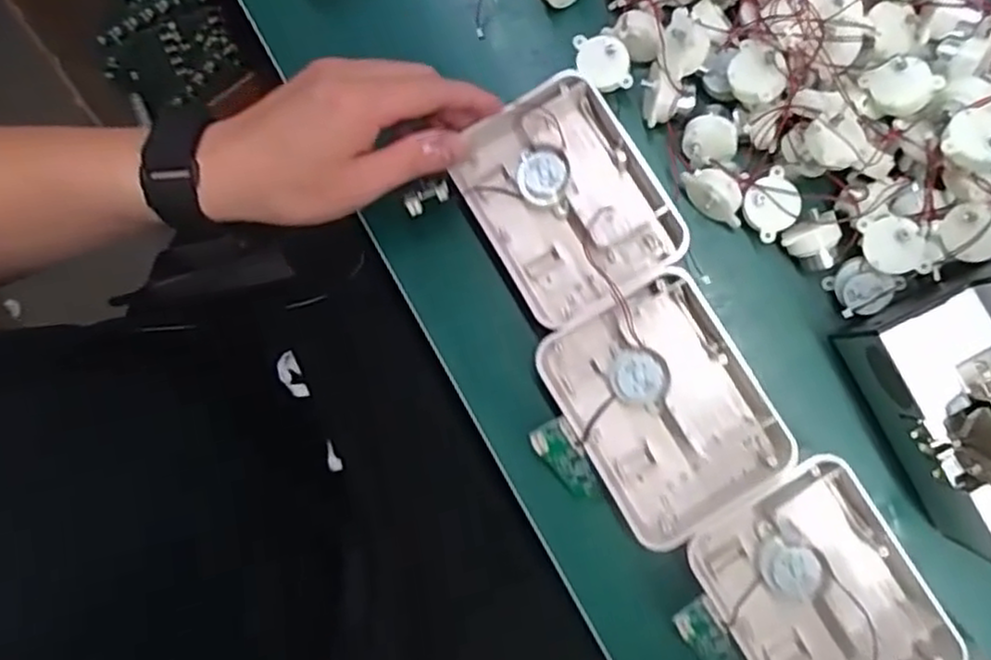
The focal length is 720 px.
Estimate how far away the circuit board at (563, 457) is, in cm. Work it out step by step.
Opposite edges: (542, 425), (591, 497)
Real size ≈ 4.9 cm
Size in the image = √((591 - 542)² + (497 - 425)²) = 87 px
Depth = focal length × real size / size in the image = 720 × 4.9 / 87 = 40.6 cm
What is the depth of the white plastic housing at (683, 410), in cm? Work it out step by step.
Opposite edges: (602, 312), (726, 509)
Real size ≈ 13.3 cm
Size in the image = √((726 - 602)² + (509 - 312)²) = 233 px
Depth = focal length × real size / size in the image = 720 × 13.3 / 233 = 41.1 cm
